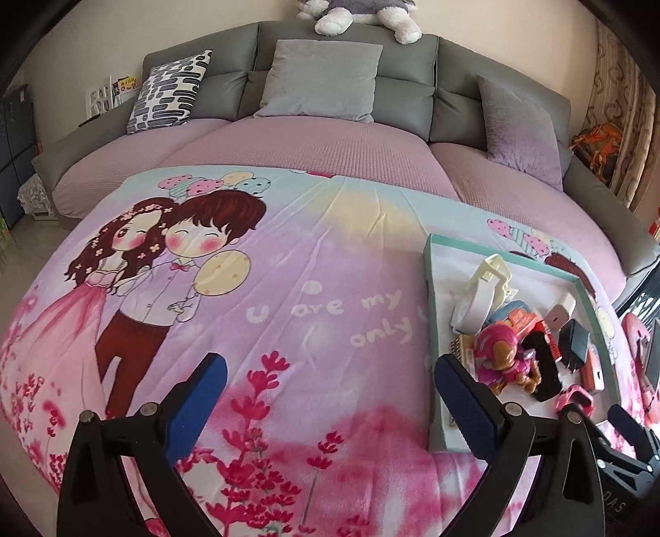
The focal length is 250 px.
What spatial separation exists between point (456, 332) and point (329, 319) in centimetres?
12.1

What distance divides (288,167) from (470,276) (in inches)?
14.92

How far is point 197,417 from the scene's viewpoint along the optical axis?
7.5cm

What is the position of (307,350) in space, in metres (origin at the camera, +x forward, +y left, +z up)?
(0.207, 0.018, -0.055)

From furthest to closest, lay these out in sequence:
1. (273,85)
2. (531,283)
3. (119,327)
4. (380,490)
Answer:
(273,85), (531,283), (119,327), (380,490)

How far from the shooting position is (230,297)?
0.236 meters

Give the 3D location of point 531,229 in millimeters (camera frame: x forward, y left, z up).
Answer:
(382, -409, 111)

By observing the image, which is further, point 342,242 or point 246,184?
point 246,184

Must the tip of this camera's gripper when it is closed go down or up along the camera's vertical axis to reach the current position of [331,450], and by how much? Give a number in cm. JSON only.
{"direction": "down", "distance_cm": 8.3}

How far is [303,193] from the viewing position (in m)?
0.360

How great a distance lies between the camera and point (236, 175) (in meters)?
0.394

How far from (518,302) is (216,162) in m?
0.591

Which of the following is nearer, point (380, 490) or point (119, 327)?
point (380, 490)

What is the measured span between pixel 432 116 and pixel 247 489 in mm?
1136

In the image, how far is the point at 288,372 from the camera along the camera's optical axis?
192 mm

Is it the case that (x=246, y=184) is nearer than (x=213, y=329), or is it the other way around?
(x=213, y=329)

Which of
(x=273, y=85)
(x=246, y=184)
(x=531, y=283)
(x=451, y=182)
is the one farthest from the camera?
(x=273, y=85)

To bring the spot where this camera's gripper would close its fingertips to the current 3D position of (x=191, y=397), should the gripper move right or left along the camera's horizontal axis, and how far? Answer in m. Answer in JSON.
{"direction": "left", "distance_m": 0.049}

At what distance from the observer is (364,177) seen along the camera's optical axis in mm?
456

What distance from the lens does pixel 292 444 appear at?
15.4 cm

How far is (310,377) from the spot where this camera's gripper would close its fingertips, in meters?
0.074

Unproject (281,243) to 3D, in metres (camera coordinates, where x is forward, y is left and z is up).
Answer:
(0.287, 0.055, 0.047)

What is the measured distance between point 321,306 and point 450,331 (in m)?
0.128

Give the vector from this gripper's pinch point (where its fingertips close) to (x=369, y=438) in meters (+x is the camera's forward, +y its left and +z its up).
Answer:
(0.030, -0.030, -0.078)

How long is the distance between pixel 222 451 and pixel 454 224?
0.399 m

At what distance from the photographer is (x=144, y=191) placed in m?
0.354

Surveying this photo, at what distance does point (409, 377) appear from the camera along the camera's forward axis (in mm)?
196
